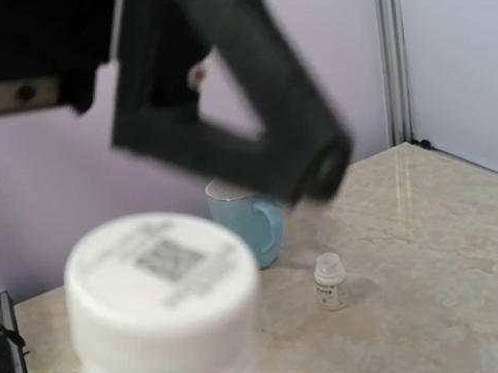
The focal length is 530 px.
how far away is the light blue mug at (240, 210) from the white cap at (329, 273) 0.126 m
Is the breadth of the white cap at (329, 273) smaller than 0.06 m? (Y/N) Y
Need depth of the light blue mug from the camera. 0.610 m
How far is the white cap at (329, 273) from where the picture was taken? 0.547 m
